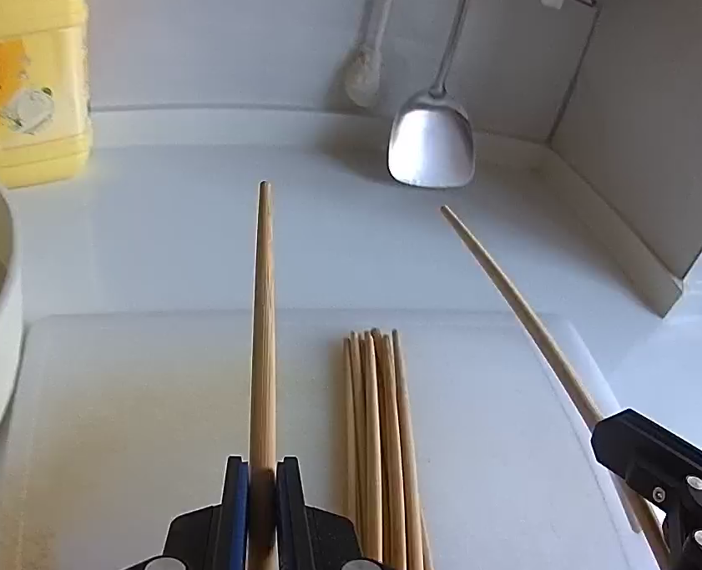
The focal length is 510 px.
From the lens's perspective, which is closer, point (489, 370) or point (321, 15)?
point (489, 370)

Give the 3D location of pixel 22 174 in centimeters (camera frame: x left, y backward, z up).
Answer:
(27.2, -36.3, 10.3)

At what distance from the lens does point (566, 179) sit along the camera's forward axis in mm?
597

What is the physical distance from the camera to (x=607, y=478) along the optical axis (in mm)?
284

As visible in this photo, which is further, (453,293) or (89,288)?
(453,293)

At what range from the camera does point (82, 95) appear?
1.169 ft

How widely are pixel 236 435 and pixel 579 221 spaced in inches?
19.32

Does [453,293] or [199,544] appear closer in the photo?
[199,544]

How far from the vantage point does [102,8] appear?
0.371 meters

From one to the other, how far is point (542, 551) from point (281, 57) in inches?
18.13

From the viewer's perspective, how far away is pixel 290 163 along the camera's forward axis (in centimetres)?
48.8

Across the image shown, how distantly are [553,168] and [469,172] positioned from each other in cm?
18.2

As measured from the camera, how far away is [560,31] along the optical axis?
20.68 inches

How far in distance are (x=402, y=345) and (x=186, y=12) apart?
1.140 ft

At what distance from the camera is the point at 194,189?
419mm

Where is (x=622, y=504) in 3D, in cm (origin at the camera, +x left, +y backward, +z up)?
(-18.0, -27.2, -13.0)

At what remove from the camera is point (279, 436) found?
251 mm

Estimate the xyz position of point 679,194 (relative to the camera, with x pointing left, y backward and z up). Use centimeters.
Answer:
(-35.2, -45.7, 10.4)

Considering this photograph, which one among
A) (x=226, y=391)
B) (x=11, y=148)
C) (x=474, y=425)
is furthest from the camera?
(x=11, y=148)

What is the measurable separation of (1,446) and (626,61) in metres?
0.681

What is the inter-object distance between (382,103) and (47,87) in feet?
1.081

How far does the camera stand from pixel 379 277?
383 millimetres

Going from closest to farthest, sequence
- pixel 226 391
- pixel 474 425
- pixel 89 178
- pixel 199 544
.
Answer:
pixel 199 544, pixel 226 391, pixel 474 425, pixel 89 178
